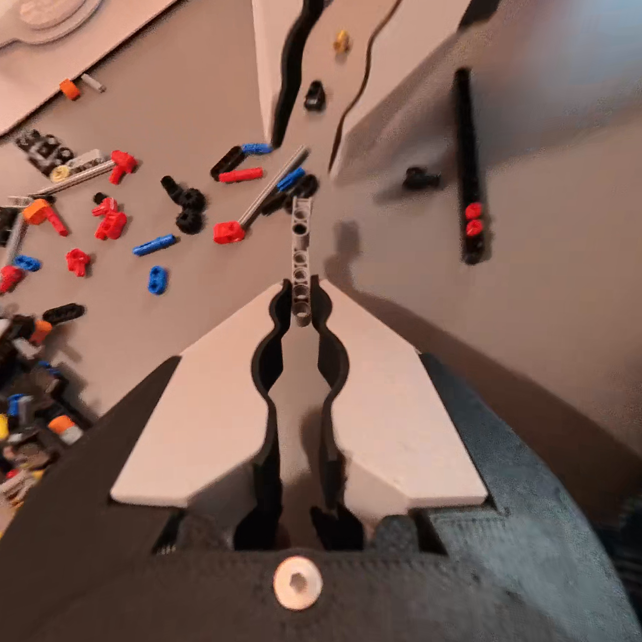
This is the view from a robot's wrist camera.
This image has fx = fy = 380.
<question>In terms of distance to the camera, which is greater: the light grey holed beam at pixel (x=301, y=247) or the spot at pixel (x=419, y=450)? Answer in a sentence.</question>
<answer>Between the light grey holed beam at pixel (x=301, y=247) and the spot at pixel (x=419, y=450), the more distant from the lens is the light grey holed beam at pixel (x=301, y=247).</answer>
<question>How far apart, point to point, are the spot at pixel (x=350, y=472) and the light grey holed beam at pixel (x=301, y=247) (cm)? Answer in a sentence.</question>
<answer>The straight-line distance between the spot at pixel (x=350, y=472) and the light grey holed beam at pixel (x=301, y=247) is 9.8 cm.</answer>
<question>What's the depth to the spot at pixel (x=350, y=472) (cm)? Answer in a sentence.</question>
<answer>Relative to the camera, the spot at pixel (x=350, y=472) sits at a depth of 6.9 cm.</answer>
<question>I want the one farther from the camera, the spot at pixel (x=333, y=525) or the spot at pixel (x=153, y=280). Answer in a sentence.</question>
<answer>Of the spot at pixel (x=333, y=525) and the spot at pixel (x=153, y=280), the one with the larger depth is the spot at pixel (x=153, y=280).</answer>
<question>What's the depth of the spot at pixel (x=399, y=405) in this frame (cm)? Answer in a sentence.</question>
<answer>The distance between the lens and the spot at pixel (x=399, y=405) is 8.1 cm.</answer>
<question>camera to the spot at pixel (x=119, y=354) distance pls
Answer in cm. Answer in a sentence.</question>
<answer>From the viewpoint of this photo, the spot at pixel (x=119, y=354) is 18.4 cm away.</answer>
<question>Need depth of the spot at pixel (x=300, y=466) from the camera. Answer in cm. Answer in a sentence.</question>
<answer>The depth at the spot at pixel (x=300, y=466) is 15.2 cm.</answer>
